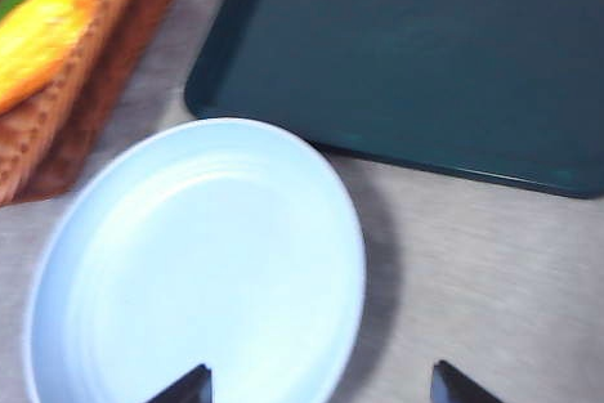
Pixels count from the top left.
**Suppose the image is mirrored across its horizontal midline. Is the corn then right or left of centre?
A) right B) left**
B

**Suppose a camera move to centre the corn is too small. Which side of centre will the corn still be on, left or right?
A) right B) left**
B

